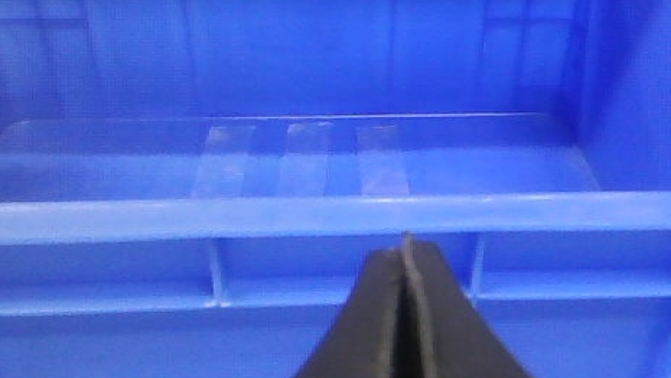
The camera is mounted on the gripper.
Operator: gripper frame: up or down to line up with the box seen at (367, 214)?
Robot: down
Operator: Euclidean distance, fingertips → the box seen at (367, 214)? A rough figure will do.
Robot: roughly 7 centimetres
